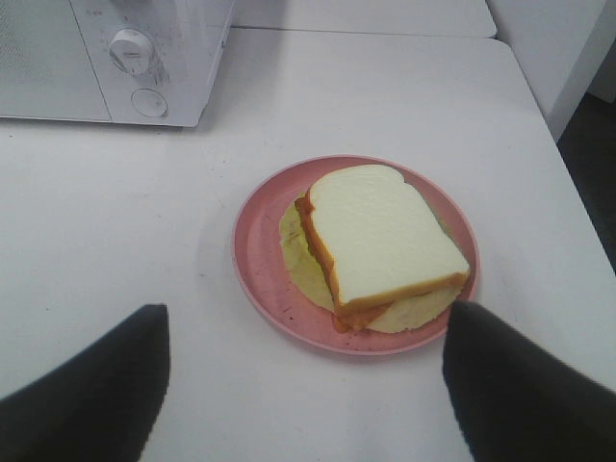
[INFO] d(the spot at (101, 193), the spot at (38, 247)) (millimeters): 77
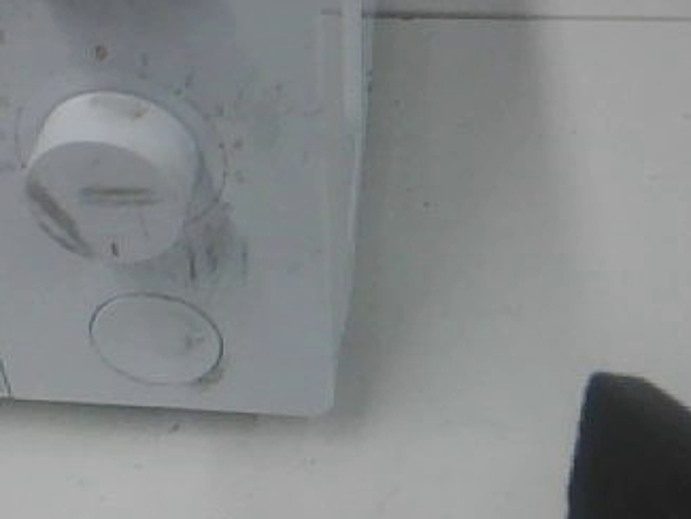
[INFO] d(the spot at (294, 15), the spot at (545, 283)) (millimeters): 186
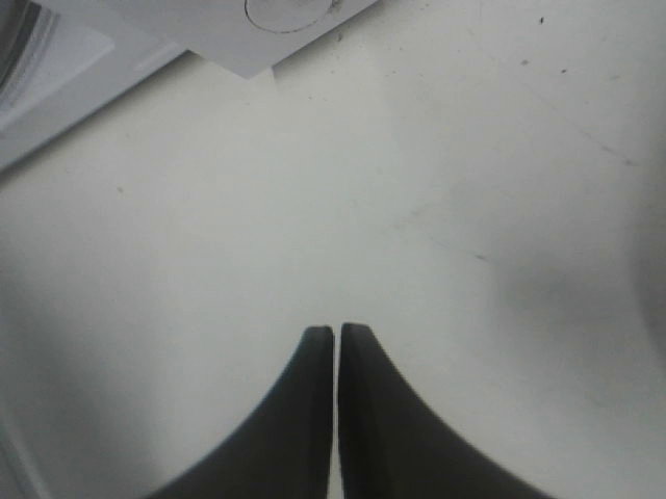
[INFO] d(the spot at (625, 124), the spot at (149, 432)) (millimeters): 263
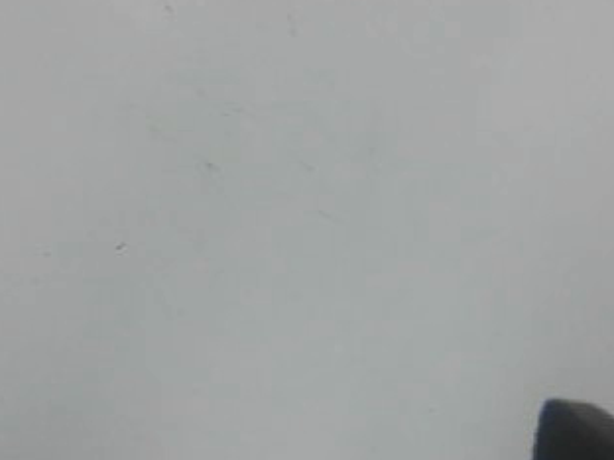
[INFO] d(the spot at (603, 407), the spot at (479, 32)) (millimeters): 182
